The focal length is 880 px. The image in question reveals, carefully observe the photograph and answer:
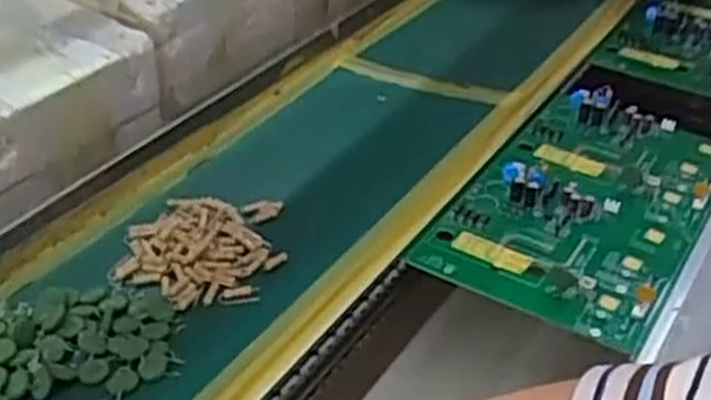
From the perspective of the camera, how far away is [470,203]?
0.63 meters

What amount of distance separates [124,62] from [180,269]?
20.1 centimetres

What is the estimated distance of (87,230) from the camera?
0.59 m

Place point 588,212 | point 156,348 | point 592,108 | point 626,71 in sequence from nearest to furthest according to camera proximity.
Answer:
1. point 156,348
2. point 588,212
3. point 592,108
4. point 626,71

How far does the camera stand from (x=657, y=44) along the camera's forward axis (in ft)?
2.82

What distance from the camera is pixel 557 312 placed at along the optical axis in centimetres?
54.3

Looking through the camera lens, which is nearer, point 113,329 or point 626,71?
point 113,329

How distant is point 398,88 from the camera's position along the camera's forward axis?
2.448 ft

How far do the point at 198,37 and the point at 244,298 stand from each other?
313 mm

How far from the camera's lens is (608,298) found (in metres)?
0.55

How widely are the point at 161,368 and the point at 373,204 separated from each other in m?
0.33

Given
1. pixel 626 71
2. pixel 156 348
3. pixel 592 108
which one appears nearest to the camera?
pixel 156 348

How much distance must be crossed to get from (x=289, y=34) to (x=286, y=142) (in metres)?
0.18

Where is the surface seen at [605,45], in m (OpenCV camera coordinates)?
(0.243, -0.150, 0.863)

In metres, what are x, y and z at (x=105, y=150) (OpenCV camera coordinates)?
(-0.192, -0.038, 0.684)

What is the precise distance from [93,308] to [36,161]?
166 millimetres

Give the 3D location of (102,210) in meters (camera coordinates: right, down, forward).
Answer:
(-0.172, 0.008, 0.600)

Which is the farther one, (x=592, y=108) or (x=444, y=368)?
(x=592, y=108)

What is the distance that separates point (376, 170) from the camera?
75.3cm

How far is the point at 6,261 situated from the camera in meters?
0.55

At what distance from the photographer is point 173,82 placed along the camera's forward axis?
0.75m

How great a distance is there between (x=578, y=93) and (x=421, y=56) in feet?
1.03

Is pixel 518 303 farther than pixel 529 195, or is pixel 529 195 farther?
pixel 529 195
